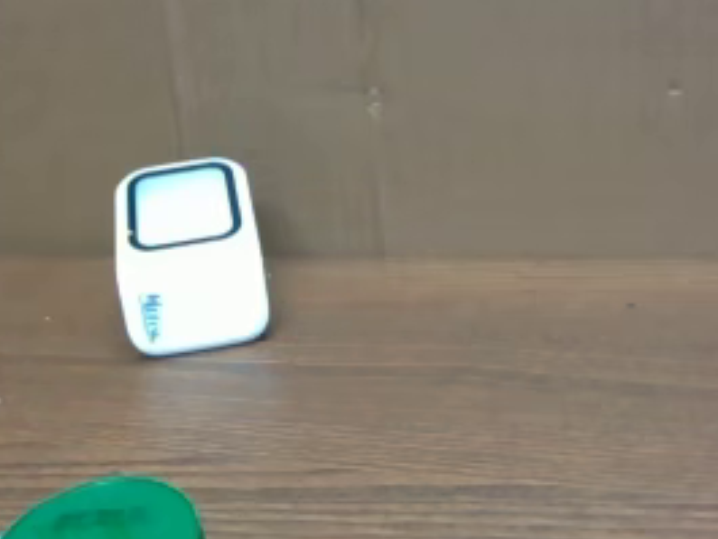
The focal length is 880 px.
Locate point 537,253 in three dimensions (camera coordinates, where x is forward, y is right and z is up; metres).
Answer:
(0.631, 0.124, 0.011)

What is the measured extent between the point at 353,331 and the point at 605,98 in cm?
21.9

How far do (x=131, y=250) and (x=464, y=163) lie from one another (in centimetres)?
23.6

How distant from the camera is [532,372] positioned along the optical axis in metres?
0.49

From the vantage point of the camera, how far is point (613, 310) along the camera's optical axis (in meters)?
0.55

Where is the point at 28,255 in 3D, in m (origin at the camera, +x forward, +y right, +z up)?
(0.735, -0.284, 0.012)

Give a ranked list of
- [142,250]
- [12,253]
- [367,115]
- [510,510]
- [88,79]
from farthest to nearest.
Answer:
[12,253] → [88,79] → [367,115] → [142,250] → [510,510]

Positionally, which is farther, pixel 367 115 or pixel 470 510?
pixel 367 115

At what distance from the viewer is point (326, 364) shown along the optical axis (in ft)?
1.71

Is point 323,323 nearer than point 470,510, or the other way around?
point 470,510

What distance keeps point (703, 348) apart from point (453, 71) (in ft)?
0.77

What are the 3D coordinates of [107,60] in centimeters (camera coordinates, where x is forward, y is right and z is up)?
(65.5, -19.1, 15.7)

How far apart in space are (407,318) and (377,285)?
5.9 centimetres

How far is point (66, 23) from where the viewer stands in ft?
2.13

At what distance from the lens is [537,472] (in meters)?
0.41

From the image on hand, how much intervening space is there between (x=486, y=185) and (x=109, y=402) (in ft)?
0.96

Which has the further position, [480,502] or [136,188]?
[136,188]

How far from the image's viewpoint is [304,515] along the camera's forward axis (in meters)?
0.40

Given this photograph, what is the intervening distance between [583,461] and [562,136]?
25.3 centimetres

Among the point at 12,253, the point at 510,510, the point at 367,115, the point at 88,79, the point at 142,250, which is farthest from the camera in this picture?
the point at 12,253

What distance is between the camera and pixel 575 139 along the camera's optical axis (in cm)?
59.2

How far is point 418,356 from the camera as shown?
0.52m

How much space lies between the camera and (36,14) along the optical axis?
653 mm
